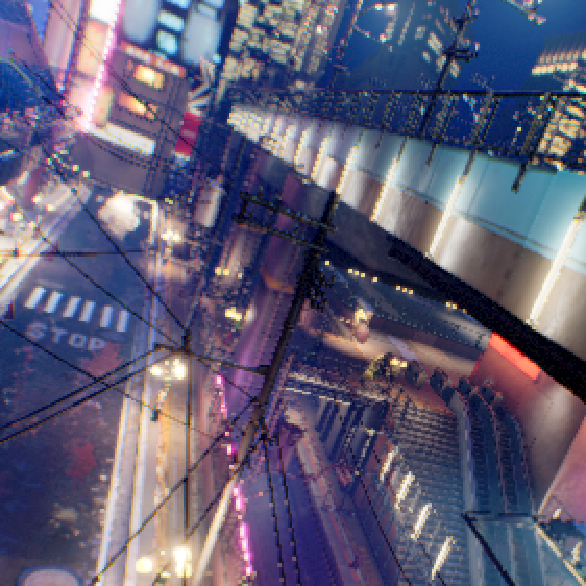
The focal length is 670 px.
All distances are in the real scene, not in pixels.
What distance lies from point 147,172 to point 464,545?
5378 centimetres

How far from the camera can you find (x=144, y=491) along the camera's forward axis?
19.8 meters

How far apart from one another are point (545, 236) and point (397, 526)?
22.8 m

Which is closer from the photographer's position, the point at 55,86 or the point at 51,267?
the point at 51,267

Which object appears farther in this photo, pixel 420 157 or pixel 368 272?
pixel 368 272

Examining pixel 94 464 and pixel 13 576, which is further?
pixel 94 464

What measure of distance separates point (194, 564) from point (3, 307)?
1781cm

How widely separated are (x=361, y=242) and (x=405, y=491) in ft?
38.1

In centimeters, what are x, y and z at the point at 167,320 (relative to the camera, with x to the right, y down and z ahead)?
(-594, 166, 3610)

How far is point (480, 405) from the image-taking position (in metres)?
37.4

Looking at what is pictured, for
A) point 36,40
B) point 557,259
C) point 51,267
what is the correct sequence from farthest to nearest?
point 36,40, point 51,267, point 557,259

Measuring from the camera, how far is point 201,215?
95.4ft

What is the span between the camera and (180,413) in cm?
2562

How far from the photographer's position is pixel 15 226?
4124cm

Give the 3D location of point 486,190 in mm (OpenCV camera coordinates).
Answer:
(4061, -2058, 13629)

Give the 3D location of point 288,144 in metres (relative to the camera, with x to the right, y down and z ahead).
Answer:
(0.23, -7.76, 38.67)

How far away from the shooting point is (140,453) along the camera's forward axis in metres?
21.9

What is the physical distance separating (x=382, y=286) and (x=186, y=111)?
84.9ft

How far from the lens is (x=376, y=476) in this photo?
33.8m

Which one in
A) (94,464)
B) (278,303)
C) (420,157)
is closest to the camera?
(420,157)

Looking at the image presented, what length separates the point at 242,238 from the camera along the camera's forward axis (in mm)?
42501

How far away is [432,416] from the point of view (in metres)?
35.4

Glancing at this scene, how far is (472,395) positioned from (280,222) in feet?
55.7
